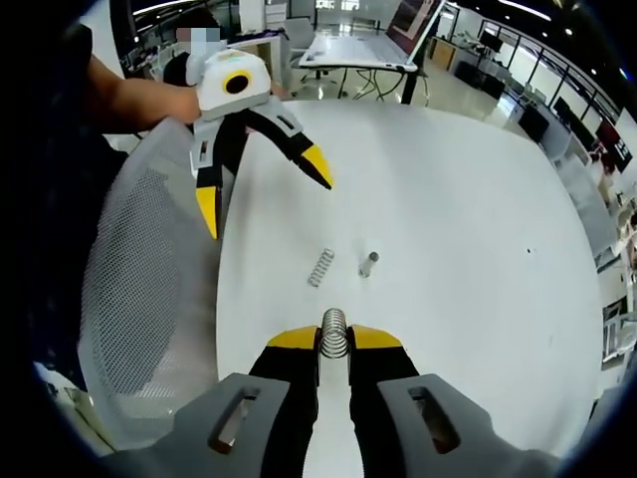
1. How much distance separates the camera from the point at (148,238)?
about 20.4 centimetres
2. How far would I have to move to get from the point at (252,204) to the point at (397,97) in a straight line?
about 249.4 centimetres
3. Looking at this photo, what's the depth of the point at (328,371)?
about 21.7 centimetres
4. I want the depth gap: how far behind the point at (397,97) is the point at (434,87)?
about 52.2 centimetres
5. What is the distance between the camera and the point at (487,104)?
about 265.1 centimetres
